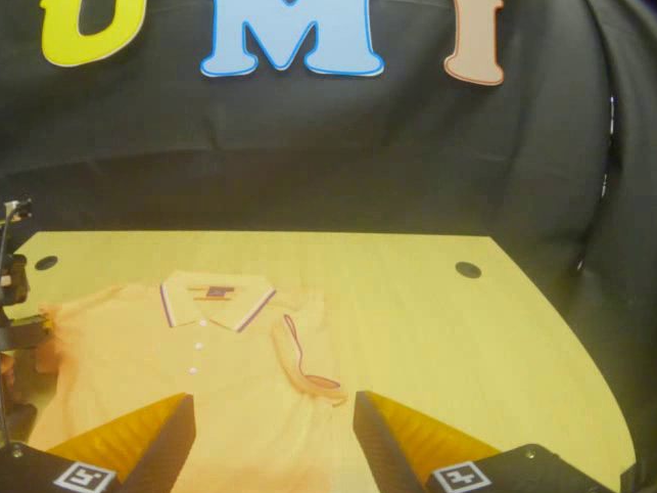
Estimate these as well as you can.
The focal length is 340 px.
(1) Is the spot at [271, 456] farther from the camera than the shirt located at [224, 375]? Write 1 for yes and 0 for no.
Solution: 0
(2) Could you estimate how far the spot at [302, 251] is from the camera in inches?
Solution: Its depth is about 23.8 inches.
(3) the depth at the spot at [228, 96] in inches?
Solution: Looks like 21.8 inches.
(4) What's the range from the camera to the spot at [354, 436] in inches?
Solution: I'd estimate 11.6 inches.
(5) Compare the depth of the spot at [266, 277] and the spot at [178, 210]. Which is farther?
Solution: The spot at [178, 210] is further.
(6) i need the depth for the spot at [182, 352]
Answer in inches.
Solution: 14.2 inches.
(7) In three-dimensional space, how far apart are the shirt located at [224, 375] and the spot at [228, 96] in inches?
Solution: approx 21.8 inches
